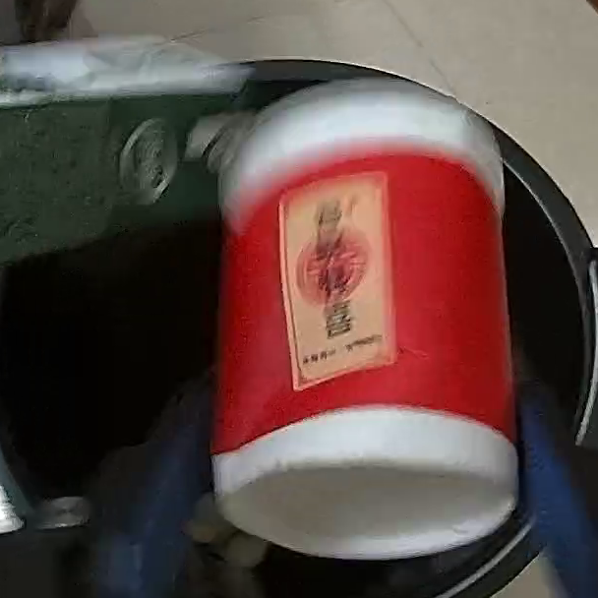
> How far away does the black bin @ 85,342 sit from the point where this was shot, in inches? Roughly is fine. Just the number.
11
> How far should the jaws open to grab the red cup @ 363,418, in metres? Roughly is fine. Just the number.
0.05
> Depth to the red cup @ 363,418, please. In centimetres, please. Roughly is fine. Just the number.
9
